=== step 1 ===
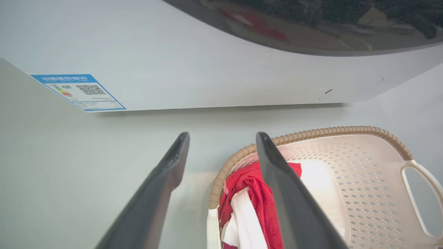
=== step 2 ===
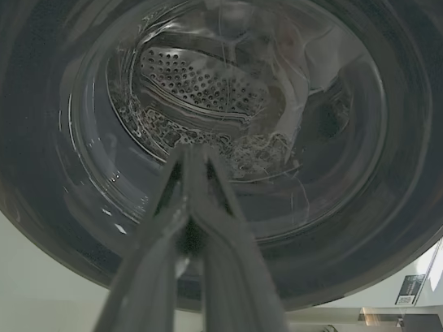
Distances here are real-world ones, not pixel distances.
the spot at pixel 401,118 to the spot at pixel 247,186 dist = 18 centimeters
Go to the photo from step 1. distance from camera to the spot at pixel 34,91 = 30 centimeters
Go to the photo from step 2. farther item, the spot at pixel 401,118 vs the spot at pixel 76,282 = the spot at pixel 76,282
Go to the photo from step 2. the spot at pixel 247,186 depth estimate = 47 centimeters
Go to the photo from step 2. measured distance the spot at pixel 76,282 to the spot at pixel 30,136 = 28 centimeters
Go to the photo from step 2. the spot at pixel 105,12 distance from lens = 32 centimeters
